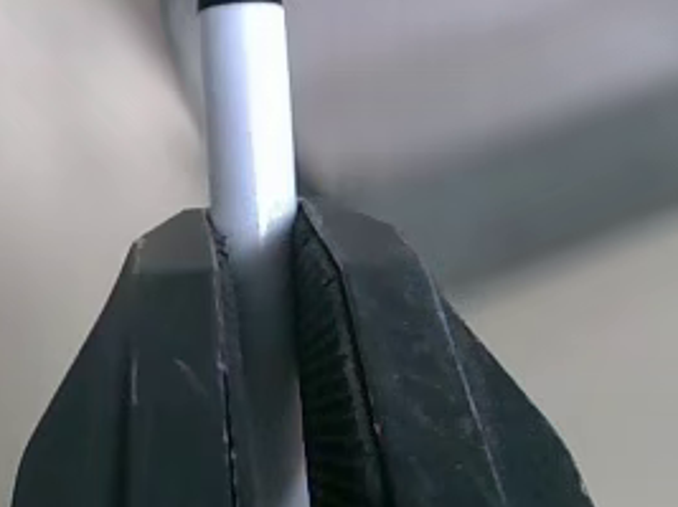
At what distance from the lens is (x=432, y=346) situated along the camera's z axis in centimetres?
7.4

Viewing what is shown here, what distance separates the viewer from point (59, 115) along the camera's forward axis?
0.725ft

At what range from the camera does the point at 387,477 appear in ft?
0.212

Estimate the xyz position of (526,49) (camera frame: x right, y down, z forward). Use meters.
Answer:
(0.046, -0.051, 0.257)

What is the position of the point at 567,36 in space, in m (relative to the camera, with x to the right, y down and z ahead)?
(0.057, -0.056, 0.262)

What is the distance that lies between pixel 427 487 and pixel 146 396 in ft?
0.062

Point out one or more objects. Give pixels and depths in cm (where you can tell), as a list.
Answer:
- grey case (542,67)
- whitish marker (239,67): 9.8 cm

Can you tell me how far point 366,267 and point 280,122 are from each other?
0.076 feet

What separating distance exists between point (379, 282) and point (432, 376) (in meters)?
0.011

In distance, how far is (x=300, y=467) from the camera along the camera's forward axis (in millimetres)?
91

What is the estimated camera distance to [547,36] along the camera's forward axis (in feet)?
0.857

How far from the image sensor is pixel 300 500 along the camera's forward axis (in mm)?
91

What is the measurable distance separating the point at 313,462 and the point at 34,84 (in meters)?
0.171

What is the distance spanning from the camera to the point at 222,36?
0.098 meters

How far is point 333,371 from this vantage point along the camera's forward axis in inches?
2.93
